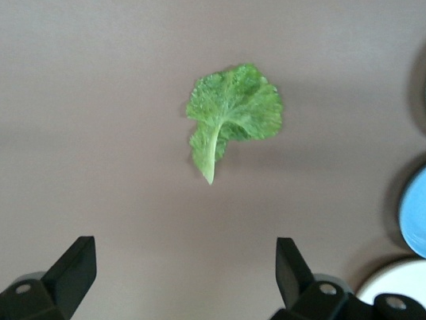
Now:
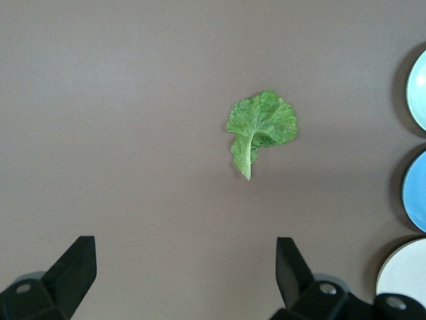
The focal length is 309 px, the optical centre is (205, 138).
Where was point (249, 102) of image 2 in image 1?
[220, 78]
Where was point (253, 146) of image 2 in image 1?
[221, 138]
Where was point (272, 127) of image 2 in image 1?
[248, 117]
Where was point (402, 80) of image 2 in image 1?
[425, 65]
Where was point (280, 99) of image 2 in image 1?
[262, 78]
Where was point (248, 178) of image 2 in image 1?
[210, 181]
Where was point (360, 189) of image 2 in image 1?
[350, 200]
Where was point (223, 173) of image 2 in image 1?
[178, 171]
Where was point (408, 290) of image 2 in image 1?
hidden
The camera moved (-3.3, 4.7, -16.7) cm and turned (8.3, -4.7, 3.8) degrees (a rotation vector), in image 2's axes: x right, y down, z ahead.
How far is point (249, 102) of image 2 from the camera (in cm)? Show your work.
Match in image 1: (220, 78)
Lens distortion: small
Without the rotation = (220, 78) rotated by (-8.3, 4.7, -3.8) degrees = (243, 122)
Parallax in y = 122 − 102 = 20 px
Pixels from centre = 122 − 138 = -16 px
Depth = (focal length × move down − pixels from centre × move ahead) ÷ parallax = (309 × 4.7 − (-16) × (-16.7)) ÷ 20 = (1452.3 − 267.2) ÷ 20 = 1185.1 ÷ 20 = 59.3 cm
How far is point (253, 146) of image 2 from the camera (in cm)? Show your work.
Match in image 1: (221, 138)
Lens distortion: small
Without the rotation = (221, 138) rotated by (-8.3, 4.7, -3.8) degrees = (248, 181)
Parallax in y = 181 − 146 = 35 px
Pixels from centre = 181 − 138 = 43 px
Depth = (focal length × move down − pixels from centre × move ahead) ÷ parallax = (309 × 4.7 − 43 × (-16.7)) ÷ 35 = (1452.3 − (-718.1)) ÷ 35 = 2170.4 ÷ 35 = 62.0 cm
